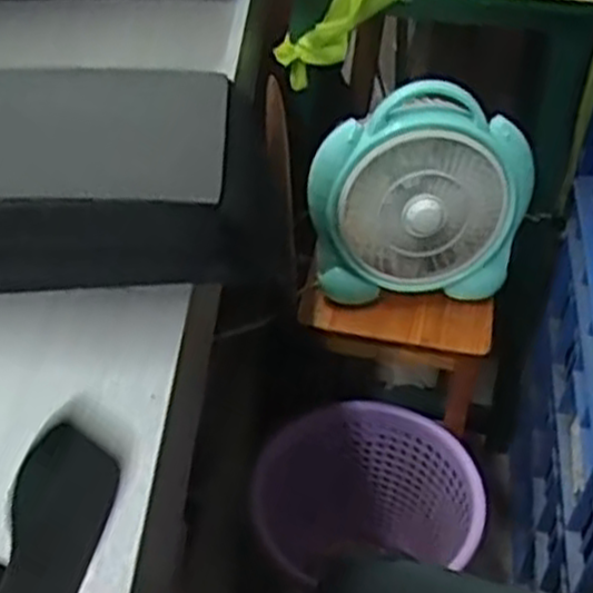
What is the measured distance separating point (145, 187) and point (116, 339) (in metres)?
0.102

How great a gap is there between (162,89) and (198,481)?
24.25 inches

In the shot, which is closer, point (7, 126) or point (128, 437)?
point (128, 437)

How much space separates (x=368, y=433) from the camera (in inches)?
43.54

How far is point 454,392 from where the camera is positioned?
136.5 cm

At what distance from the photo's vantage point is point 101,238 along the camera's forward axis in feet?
1.913

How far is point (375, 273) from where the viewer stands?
1.001 metres

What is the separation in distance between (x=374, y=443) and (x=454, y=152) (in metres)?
0.386

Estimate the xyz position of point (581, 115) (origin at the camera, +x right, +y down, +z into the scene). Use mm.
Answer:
(459, -290, 1453)

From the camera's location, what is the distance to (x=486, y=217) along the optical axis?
3.153ft

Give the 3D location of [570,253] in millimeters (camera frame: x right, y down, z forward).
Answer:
(350, -55, 1137)

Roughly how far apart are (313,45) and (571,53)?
20.69 inches

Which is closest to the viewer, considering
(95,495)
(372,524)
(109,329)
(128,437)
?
(95,495)

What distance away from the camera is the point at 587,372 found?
0.972 metres

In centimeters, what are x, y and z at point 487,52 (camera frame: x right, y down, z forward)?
(26.4, -33.4, 125.0)

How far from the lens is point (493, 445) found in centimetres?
136.9

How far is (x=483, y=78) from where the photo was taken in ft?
4.347

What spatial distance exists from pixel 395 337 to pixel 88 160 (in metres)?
0.486

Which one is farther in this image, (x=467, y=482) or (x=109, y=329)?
(x=467, y=482)

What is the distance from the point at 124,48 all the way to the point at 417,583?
0.604m

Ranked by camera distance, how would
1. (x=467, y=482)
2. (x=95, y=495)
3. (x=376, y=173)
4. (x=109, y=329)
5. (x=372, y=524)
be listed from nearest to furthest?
(x=95, y=495) → (x=109, y=329) → (x=376, y=173) → (x=467, y=482) → (x=372, y=524)

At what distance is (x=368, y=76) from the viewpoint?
1.366 metres

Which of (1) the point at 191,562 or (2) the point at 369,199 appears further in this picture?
(1) the point at 191,562
